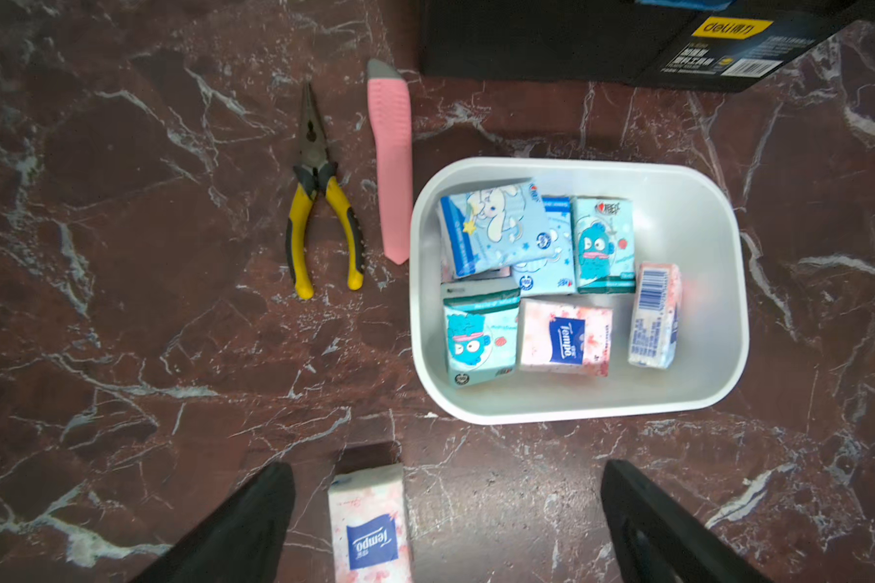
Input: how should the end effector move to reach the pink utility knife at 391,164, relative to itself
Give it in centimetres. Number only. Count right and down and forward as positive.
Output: -4.5, -5.2, 21.9
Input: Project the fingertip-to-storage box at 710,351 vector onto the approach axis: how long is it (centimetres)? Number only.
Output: 14.5
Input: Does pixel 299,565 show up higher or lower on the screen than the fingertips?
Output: lower
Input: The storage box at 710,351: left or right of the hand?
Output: right
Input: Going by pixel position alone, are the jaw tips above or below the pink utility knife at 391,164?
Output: below
